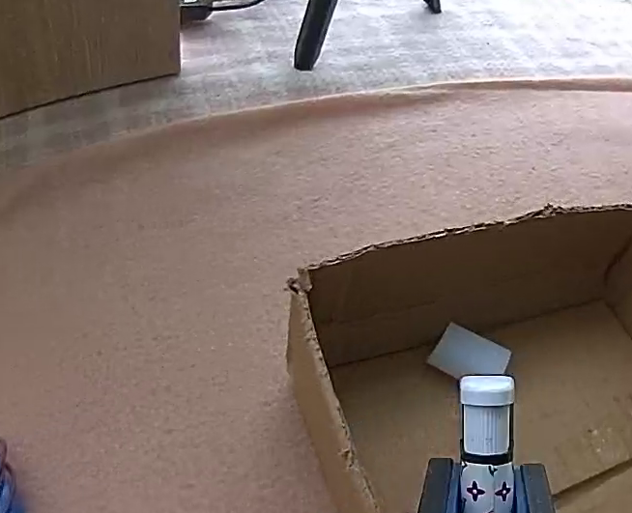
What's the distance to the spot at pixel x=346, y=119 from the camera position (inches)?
about 13.2 inches

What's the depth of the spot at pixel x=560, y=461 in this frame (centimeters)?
about 20.9 centimeters

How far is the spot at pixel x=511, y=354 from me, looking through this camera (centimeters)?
about 24.0 centimeters

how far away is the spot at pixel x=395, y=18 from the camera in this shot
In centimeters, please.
about 42.5 centimeters

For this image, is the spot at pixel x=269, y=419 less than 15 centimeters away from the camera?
no

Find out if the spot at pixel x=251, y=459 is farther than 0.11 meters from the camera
yes

